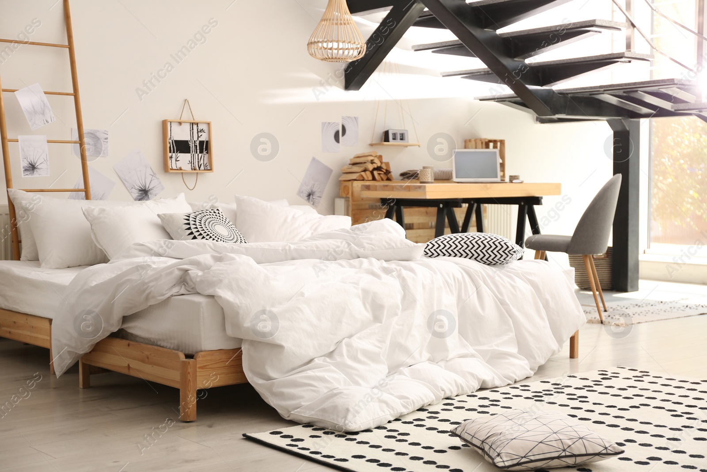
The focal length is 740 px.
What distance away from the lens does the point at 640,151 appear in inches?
259

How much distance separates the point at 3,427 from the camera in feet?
8.34

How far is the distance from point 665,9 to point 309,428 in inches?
229

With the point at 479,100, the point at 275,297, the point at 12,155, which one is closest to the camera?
the point at 275,297

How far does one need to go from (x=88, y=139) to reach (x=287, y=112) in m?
1.48

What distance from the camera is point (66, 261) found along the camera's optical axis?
151 inches

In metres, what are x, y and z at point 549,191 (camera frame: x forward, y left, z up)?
(5.75, -1.52, 0.34)

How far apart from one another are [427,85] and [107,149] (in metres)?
2.78

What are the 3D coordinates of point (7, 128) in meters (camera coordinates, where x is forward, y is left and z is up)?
(4.20, 1.97, 0.61)

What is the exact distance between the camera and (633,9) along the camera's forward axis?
22.3 ft

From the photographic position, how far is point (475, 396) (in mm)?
2857

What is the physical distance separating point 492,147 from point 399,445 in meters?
4.48

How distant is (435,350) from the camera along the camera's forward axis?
2973 millimetres

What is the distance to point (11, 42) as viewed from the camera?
420 cm

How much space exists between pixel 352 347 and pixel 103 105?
268 centimetres

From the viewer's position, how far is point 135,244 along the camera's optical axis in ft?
10.6

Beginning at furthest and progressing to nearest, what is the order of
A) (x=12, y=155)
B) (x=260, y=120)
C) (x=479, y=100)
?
1. (x=479, y=100)
2. (x=260, y=120)
3. (x=12, y=155)

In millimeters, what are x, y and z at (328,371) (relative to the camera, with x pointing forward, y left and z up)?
(2533, 84, -465)

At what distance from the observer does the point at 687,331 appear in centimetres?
438

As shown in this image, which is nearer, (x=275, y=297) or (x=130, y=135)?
(x=275, y=297)

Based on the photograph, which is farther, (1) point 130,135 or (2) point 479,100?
(2) point 479,100

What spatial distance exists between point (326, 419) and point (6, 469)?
946 mm

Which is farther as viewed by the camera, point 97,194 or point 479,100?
point 479,100
